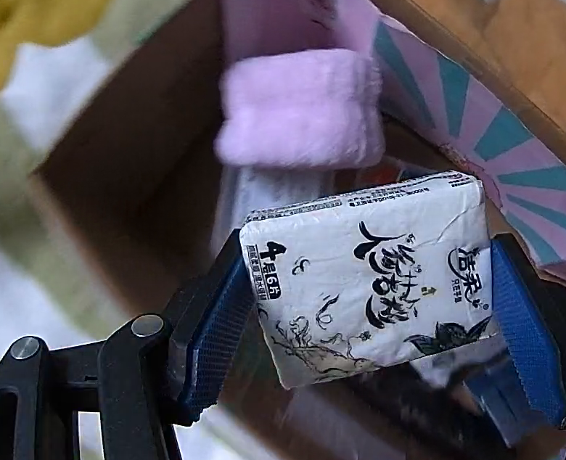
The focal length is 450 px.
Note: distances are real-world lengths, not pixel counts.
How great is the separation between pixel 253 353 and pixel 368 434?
0.223 ft

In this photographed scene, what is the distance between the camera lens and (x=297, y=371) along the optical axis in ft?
0.366

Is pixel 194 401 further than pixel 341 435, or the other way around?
pixel 341 435

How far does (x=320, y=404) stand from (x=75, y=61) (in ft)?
0.750

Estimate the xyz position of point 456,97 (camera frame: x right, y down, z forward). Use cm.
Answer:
(7.9, -6.0, 18.7)

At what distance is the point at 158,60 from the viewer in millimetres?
188

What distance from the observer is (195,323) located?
0.290 feet

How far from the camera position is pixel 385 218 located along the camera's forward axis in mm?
104

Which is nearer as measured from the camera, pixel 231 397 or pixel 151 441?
pixel 151 441

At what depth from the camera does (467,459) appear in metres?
0.213

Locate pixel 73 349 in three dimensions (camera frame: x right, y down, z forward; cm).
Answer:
(-4.6, 2.8, 8.8)

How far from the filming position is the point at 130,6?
0.237m

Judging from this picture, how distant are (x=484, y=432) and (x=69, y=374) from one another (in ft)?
0.709

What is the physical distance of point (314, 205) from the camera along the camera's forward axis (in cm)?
11.2

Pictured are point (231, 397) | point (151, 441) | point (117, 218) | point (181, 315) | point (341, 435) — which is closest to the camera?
point (151, 441)

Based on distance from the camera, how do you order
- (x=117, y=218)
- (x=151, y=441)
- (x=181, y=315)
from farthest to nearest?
(x=117, y=218), (x=181, y=315), (x=151, y=441)

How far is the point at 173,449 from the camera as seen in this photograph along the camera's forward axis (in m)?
0.068

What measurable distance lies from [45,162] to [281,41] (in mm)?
143

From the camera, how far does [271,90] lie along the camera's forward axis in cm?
19.0

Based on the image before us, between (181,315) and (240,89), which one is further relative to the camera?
(240,89)

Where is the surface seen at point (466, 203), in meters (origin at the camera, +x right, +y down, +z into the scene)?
(0.045, -0.006, 0.104)

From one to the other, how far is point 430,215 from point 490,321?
3.6 cm

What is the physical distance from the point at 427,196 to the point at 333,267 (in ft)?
0.093
